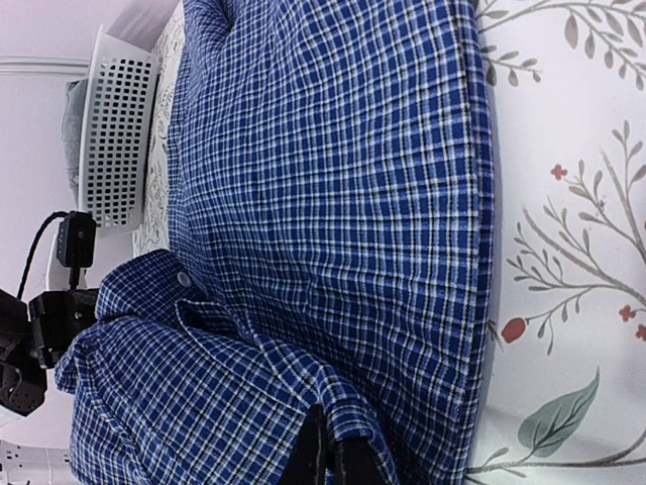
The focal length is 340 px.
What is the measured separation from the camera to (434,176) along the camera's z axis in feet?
0.30

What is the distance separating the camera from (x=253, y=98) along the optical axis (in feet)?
0.49

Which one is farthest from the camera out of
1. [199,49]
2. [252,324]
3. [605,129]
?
[199,49]

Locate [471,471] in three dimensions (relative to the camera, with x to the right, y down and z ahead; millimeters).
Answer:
(50, 79, 92)

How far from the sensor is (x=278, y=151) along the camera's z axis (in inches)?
5.56

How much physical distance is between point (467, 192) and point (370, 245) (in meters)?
0.04

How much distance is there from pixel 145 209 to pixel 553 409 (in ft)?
1.78

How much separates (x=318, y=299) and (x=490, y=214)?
0.07 m

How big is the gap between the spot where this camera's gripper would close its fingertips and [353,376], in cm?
3.1

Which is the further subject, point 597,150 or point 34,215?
point 34,215

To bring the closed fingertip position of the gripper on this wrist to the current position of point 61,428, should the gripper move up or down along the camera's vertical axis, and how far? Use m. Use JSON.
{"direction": "down", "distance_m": 0.390}

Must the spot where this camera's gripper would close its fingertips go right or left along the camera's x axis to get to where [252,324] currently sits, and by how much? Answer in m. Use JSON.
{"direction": "left", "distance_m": 0.038}

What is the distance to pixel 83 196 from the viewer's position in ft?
1.31

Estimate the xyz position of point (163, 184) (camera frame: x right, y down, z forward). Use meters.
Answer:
(-0.198, -0.069, 0.385)

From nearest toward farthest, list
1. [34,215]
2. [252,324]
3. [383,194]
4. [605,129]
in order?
[605,129], [383,194], [252,324], [34,215]

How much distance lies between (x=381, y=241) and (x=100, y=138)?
45.7cm

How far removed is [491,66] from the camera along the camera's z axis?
8.5cm

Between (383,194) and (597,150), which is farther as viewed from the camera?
(383,194)

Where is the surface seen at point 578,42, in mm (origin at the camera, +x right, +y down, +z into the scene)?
(67, -52, 63)

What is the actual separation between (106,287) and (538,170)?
0.25m

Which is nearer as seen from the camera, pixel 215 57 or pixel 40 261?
pixel 215 57

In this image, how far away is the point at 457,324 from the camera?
3.43 inches

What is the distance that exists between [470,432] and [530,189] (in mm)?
75

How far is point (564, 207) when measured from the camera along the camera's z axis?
73 millimetres

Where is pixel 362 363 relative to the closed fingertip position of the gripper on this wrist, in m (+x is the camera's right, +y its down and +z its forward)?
(0.012, -0.008, 0.026)

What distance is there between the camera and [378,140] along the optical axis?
0.351ft

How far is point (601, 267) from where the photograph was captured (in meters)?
0.07
